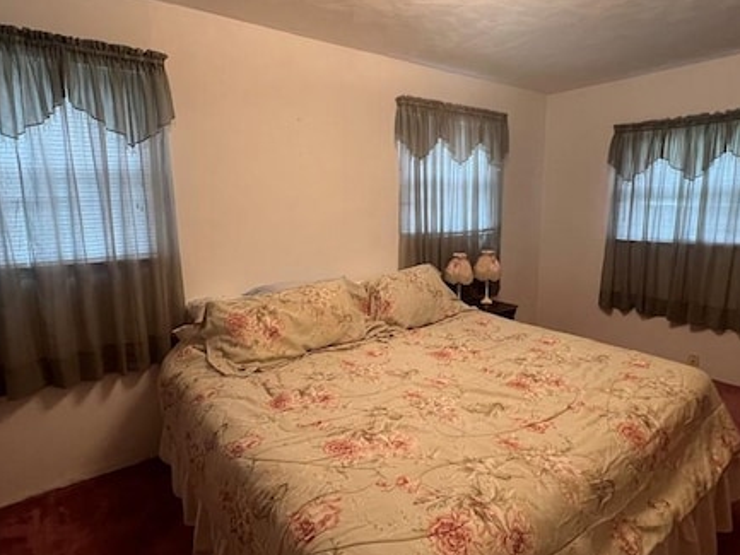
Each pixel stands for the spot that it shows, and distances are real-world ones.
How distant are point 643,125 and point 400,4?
2.25m

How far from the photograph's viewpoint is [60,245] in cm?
195

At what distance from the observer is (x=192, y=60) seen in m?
2.22

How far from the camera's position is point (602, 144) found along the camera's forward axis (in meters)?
3.58

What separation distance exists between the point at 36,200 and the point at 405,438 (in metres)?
1.80

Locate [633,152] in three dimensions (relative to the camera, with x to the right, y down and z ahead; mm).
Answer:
(2052, -975, 3338)

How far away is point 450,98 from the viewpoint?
10.7ft

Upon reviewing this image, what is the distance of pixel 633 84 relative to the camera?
333 cm

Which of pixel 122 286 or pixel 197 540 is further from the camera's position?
pixel 122 286

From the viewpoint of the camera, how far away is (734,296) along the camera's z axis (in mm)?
2939

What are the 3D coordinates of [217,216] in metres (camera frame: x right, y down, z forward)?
(-0.82, -0.34, 2.40)

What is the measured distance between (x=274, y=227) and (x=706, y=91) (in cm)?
309

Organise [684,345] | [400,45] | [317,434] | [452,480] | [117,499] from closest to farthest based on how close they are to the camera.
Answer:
1. [452,480]
2. [317,434]
3. [117,499]
4. [400,45]
5. [684,345]

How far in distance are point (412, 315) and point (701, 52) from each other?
8.45 feet

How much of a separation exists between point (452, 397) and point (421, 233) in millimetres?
1735

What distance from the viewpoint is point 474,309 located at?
2.82 meters

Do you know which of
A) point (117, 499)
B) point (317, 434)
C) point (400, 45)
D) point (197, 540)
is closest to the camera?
point (317, 434)

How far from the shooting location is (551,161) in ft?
13.1

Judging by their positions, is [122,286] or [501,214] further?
[501,214]

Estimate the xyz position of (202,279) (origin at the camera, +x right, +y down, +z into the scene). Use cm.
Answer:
(-90, 1, 239)

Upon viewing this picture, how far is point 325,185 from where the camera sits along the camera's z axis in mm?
2753

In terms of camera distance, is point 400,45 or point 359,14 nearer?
point 359,14

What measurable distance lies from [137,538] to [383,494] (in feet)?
4.46
